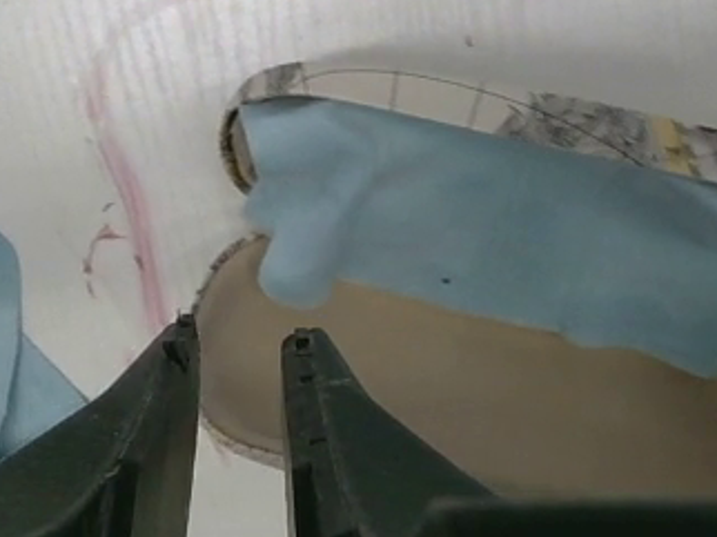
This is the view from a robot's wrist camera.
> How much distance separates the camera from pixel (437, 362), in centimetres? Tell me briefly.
The camera is separated from pixel (437, 362) by 21.7 centimetres.
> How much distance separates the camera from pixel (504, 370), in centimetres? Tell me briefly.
The camera is separated from pixel (504, 370) by 21.7 centimetres.
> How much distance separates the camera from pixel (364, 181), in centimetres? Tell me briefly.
The camera is separated from pixel (364, 181) by 19.3 centimetres.
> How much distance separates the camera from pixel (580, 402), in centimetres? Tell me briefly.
The camera is separated from pixel (580, 402) by 21.5 centimetres.
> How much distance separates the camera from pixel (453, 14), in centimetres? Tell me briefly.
The camera is separated from pixel (453, 14) by 20.9 centimetres.
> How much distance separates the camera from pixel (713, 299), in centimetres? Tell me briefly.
The camera is separated from pixel (713, 299) by 21.1 centimetres.
